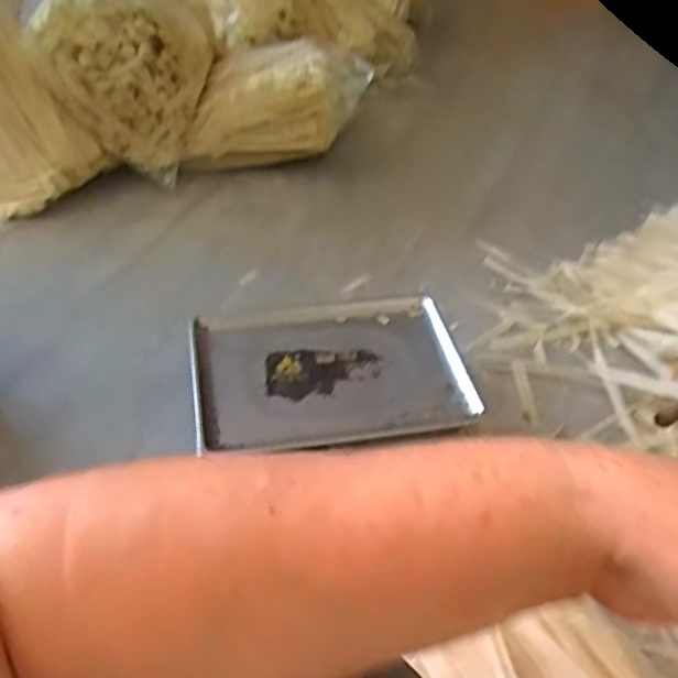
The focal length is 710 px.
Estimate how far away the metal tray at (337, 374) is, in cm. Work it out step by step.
Opposite edges: (192, 391), (463, 361)
Physical size ~ 34.7 cm
Apparent size = sqrt((463 - 192)**2 + (391 - 361)**2) = 273 px
Depth = focal length * physical size / apparent size = 710 * 34.7 / 273 = 90.2 cm
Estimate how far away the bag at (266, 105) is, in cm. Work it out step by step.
Opposite edges: (196, 113), (367, 87)
Physical size ~ 33.2 cm
Apparent size = sqrt((367 - 196)**2 + (113 - 87)**2) = 173 px
Depth = focal length * physical size / apparent size = 710 * 33.2 / 173 = 136.3 cm
